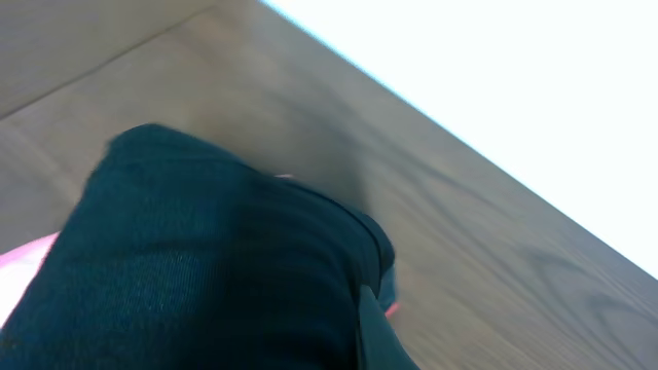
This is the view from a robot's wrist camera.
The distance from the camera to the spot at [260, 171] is 34.7 cm.
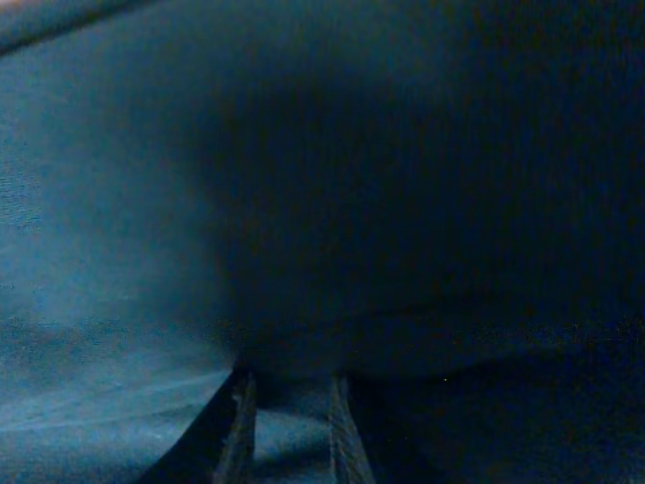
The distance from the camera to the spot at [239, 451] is 7.2 cm.
